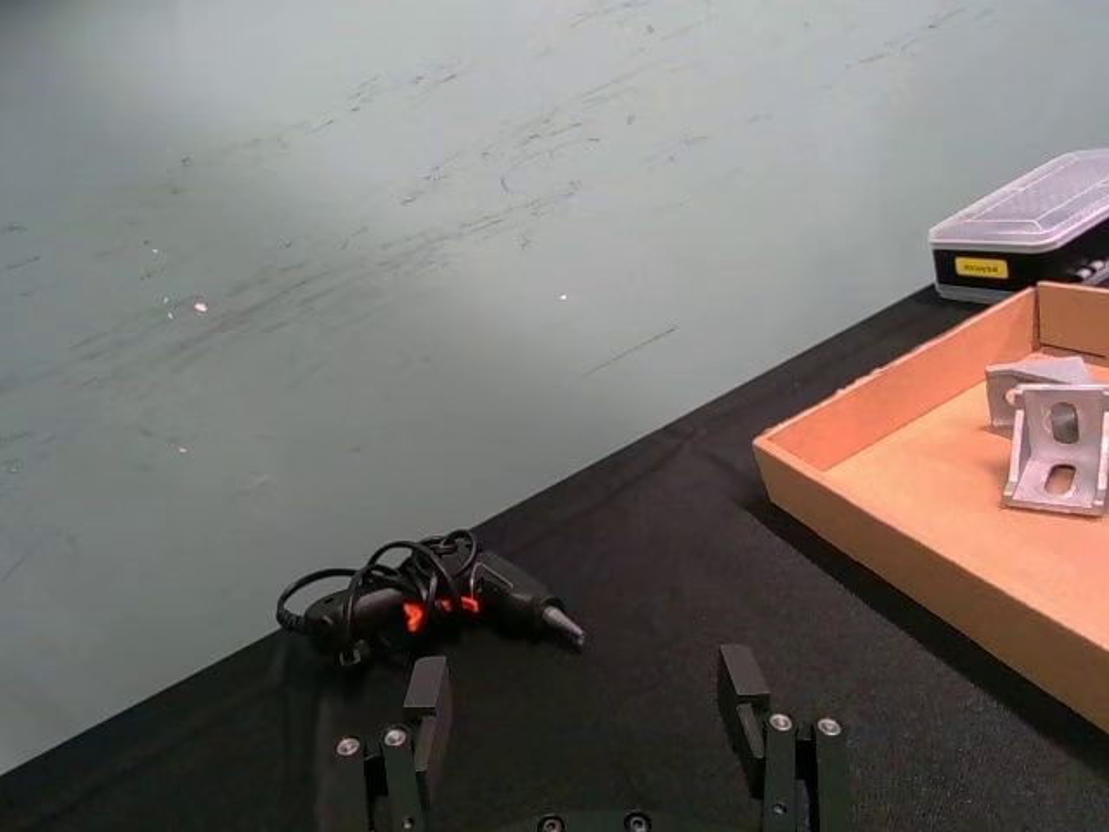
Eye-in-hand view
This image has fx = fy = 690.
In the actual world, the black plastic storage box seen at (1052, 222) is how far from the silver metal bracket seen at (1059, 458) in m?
0.210 metres
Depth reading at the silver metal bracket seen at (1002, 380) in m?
0.332 metres
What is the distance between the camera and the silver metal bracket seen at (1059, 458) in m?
0.297 metres
